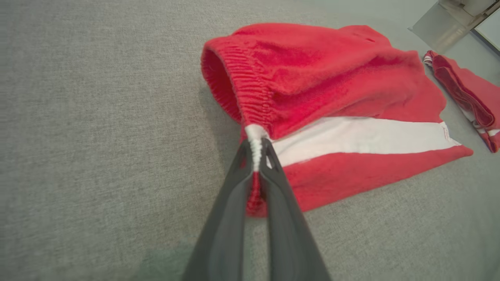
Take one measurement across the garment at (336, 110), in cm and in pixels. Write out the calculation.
Physical size ≈ 14.0 cm
Opposite edges: (306, 25), (365, 190)
Size in pixels = √((365 − 306)² + (190 − 25)²) = 175 px
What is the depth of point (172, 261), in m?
0.101
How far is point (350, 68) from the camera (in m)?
0.133
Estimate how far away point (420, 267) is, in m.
0.150
